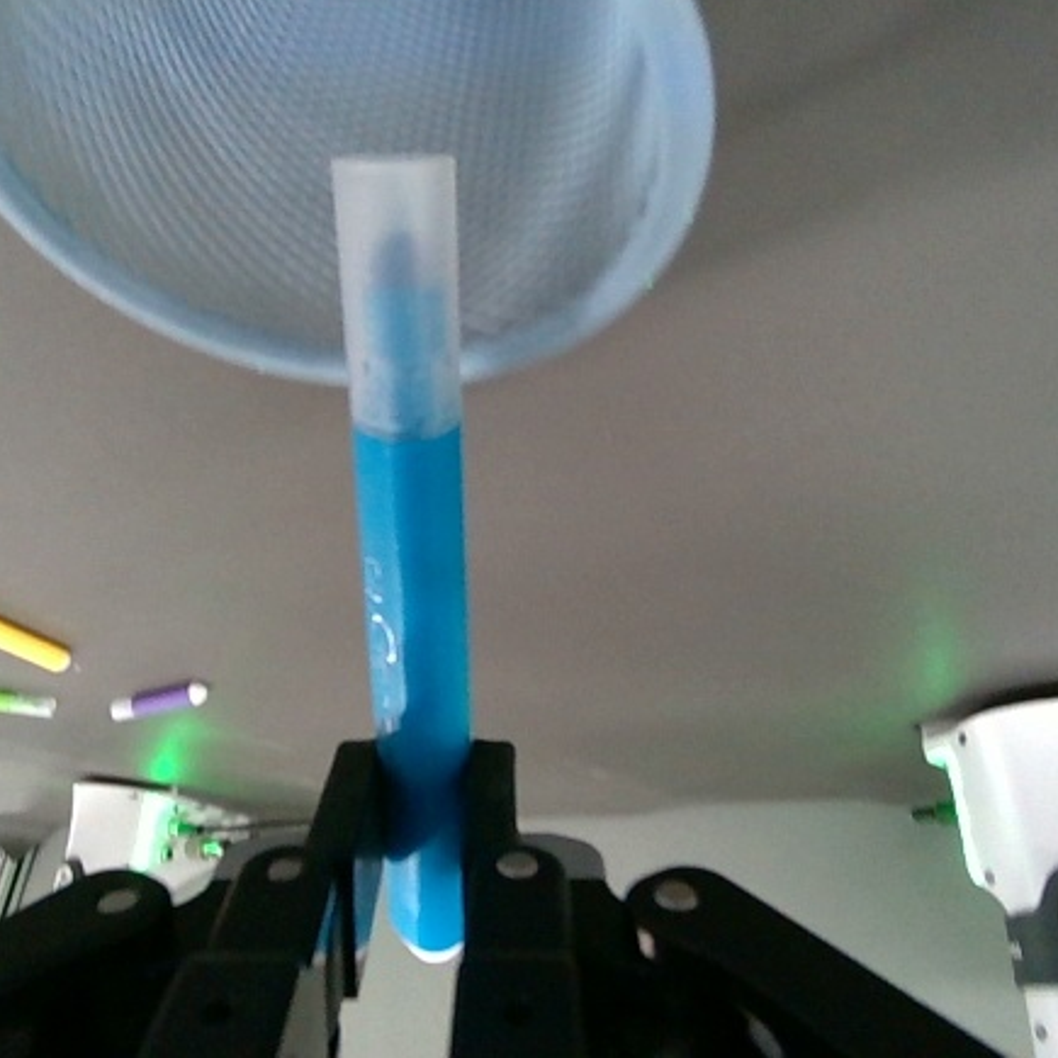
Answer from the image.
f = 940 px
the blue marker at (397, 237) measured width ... 0.6 inches
